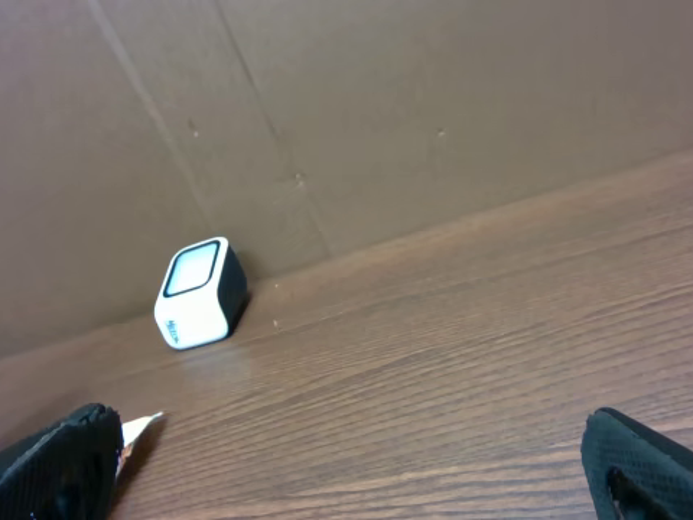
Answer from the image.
- Range to the spot at (214, 387)? Round it.
- Roughly 19 inches
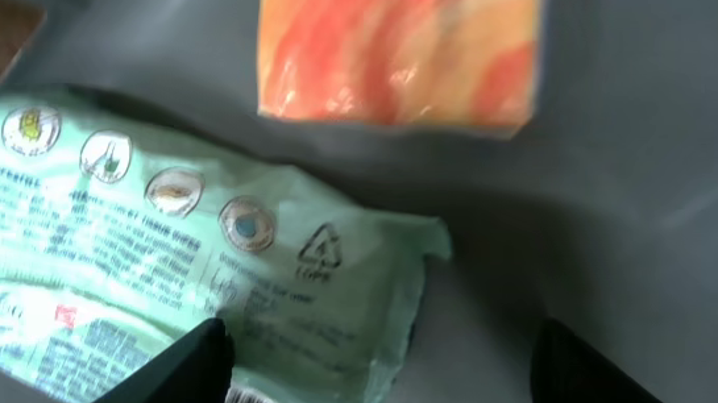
- Range to the spot at (590, 295)? Round it.
- Roughly 4 inches
